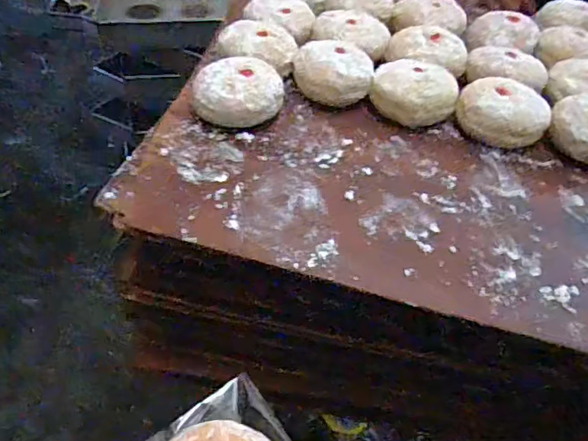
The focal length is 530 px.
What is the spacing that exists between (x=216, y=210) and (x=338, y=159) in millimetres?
136

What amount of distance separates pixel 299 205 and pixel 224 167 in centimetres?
8.1

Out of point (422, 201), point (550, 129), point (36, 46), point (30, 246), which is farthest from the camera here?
point (36, 46)

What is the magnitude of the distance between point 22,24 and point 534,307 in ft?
6.801

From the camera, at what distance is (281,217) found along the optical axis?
450 millimetres

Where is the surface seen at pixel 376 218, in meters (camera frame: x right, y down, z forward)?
(0.071, -0.001, 0.463)

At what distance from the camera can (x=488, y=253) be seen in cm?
44.9

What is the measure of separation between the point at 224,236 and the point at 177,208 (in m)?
0.050

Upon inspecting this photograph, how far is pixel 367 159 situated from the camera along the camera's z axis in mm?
520

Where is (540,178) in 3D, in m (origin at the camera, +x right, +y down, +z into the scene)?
(0.237, -0.039, 0.524)

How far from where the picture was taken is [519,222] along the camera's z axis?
19.00 inches

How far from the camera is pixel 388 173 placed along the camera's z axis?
50.8 cm

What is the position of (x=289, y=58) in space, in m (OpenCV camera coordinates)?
(-0.006, -0.174, 0.582)

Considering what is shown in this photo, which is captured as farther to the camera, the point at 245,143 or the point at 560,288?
the point at 245,143

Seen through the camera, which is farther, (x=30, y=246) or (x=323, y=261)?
(x=30, y=246)

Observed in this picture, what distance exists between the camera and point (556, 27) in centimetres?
69.6

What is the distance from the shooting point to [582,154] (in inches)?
21.14

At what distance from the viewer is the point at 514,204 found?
498mm

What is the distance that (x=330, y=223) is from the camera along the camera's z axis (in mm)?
451

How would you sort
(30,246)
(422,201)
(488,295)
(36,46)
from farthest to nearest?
(36,46) > (30,246) > (422,201) > (488,295)

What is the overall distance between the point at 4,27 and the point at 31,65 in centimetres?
25.8

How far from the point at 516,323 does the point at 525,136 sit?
230 mm

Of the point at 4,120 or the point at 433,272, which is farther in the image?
the point at 4,120
